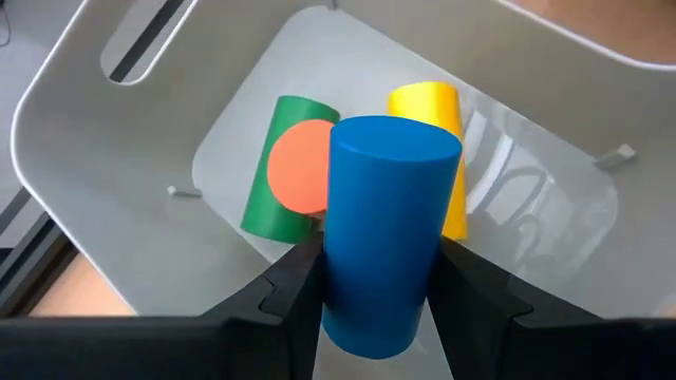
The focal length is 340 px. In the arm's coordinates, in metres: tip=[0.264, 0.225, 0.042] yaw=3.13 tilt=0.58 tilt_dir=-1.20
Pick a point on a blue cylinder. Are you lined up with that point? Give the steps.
Blue cylinder: pixel (393, 201)
Where the gripper would land: (372, 253)
Error right in the picture ≈ 0.011 m
Error up in the picture ≈ 0.010 m
Picture right, in the arm's axes = (cos(yaw), sin(yaw)) = (cos(3.13), sin(3.13)) = (-1.000, 0.012)
Picture up, in the arm's axes = (-sin(yaw), cos(yaw)) = (-0.012, -1.000)
Move = error right × picture right + error up × picture up = 0.011 × (-1.000, 0.012) + 0.010 × (-0.012, -1.000) = (-0.011, -0.010) m
Target = tip + move = (0.264, 0.225) + (-0.011, -0.010) = (0.253, 0.215) m
Distance to move = √((-0.011)² + (-0.010)²) = 0.015 m
Lined up (within 0.02 m)? 0.015 < 0.02, so yes
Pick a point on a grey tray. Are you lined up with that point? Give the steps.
Grey tray: pixel (96, 138)
Where the gripper would land: (372, 253)
Error right in the picture ≈ -0.117 m
Error up in the picture ≈ 0.048 m
Picture right, in the arm's axes = (cos(yaw), sin(yaw)) = (cos(3.13), sin(3.13)) = (-1.000, 0.012)
Picture up, in the arm's axes = (-sin(yaw), cos(yaw)) = (-0.012, -1.000)
Move = error right × picture right + error up × picture up = -0.117 × (-1.000, 0.012) + 0.048 × (-0.012, -1.000) = (0.116, -0.049) m
Target = tip + move = (0.264, 0.225) + (0.116, -0.049) = (0.380, 0.176) m
Distance to move = √(0.116² + (-0.049)²) = 0.126 m
Lined up (within 0.02 m)? 0.126 ≥ 0.02, so no
